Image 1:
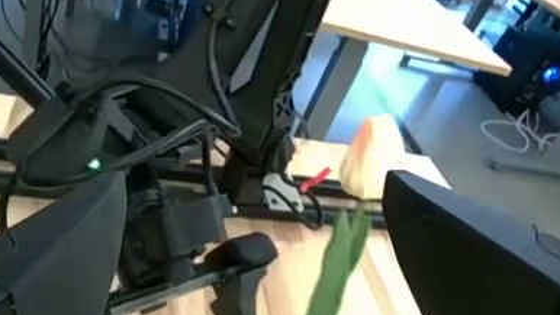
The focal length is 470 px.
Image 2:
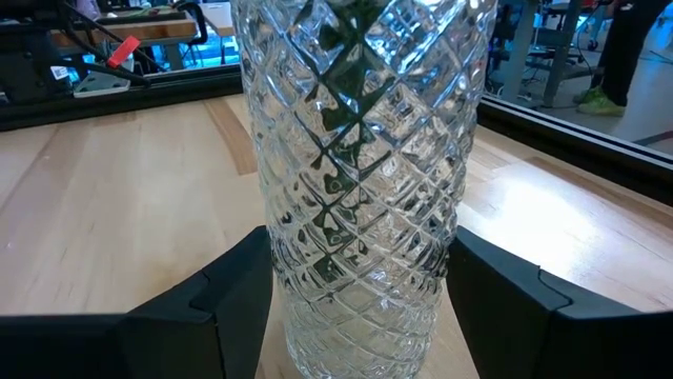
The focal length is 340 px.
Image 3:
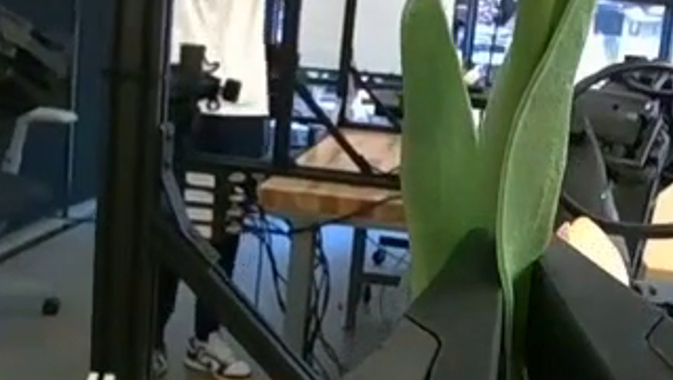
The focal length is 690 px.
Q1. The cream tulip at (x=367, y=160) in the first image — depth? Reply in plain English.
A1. It's roughly 0.9 feet from the lens.

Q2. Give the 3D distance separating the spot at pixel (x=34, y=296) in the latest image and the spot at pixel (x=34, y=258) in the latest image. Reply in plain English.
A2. Somewhere around 1.5 feet.

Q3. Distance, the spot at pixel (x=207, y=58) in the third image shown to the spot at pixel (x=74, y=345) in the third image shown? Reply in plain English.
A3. Looks like 4.2 feet.

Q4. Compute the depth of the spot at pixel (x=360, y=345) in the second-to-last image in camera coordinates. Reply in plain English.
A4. About 0.3 feet from the camera.

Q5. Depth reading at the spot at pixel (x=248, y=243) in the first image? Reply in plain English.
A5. Estimated at 1.2 feet.

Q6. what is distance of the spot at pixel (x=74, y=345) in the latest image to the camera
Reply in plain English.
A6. About 8.5 feet.

